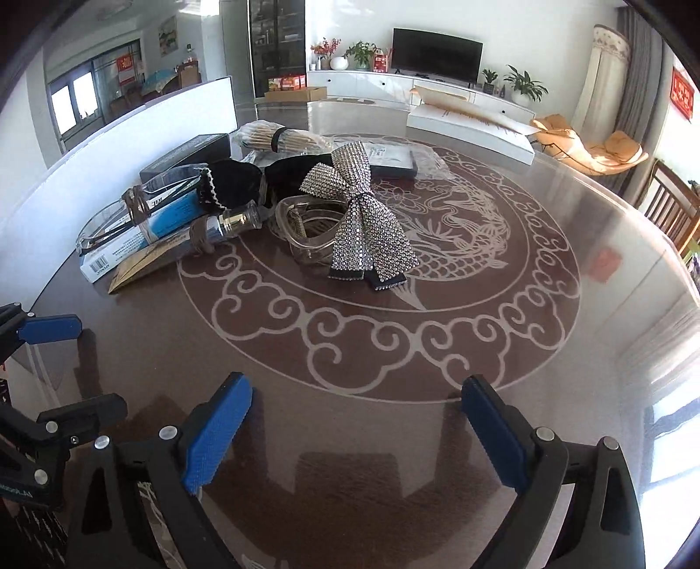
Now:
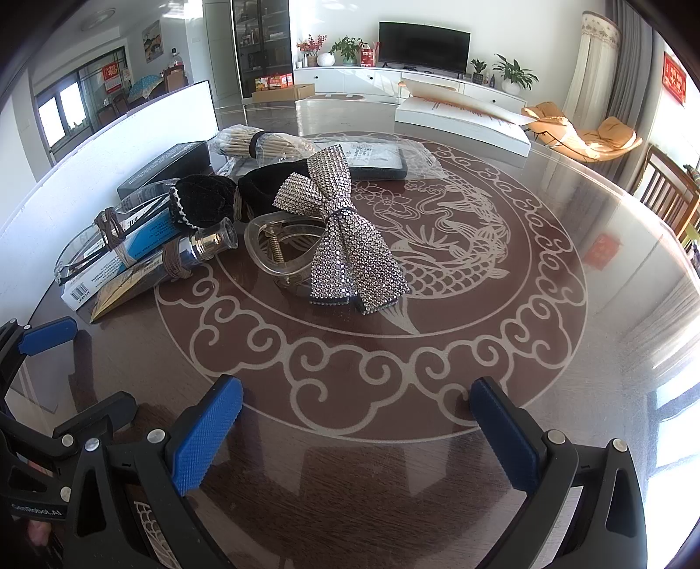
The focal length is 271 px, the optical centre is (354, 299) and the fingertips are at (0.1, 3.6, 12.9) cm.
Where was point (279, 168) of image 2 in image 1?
[304, 159]
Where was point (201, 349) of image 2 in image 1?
[223, 316]
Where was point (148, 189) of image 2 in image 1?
[172, 173]
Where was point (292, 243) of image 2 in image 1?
[310, 227]
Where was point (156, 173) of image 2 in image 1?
[180, 160]
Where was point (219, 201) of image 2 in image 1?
[249, 184]
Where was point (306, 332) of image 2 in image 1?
[323, 303]
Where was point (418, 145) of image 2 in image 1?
[428, 149]
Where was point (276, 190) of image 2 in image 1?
[302, 177]
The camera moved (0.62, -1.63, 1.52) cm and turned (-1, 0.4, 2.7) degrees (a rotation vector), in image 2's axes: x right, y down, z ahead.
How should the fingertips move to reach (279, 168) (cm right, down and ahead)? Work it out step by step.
In image 1: (304, 159)
Lens distortion: large, but it has little effect on this depth
Corrected for the turn = (304, 159) rotated by (1, -0.4, -2.7) degrees = (295, 155)
Disparity in x = 295 − 279 = 16 px
Pixels from centre = 295 − 354 = -59 px
Depth = (focal length × move right − pixels from centre × move ahead) ÷ disparity = (271 × 0.62 − (-59) × 1.52) ÷ 16 = (168.02 − (-89.68)) ÷ 16 = 257.7 ÷ 16 = 16.1 cm
Right of the camera ≈ -5.0 cm
Down from the camera ≈ -8.8 cm
From the fingertips = (right, down, depth) − fingertips = (-5.0, -8.8, 16.1) − (0.1, 3.6, 12.9) = (-5.1, -12.4, 3.2) cm
Would closing now pinch that exact spot? no
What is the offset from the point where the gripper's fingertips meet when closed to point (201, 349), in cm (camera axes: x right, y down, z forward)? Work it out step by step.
In image 1: (223, 316)
Lens distortion: too large to triangulate
Depth by eye ≈ 12.7 cm
Right of the camera ≈ -8.2 cm
Down from the camera ≈ 2.7 cm
From the fingertips = (right, down, depth) − fingertips = (-8.2, 2.7, 12.7) − (0.1, 3.6, 12.9) = (-8.3, -0.9, -0.2) cm
Would closing now pinch that exact spot? no
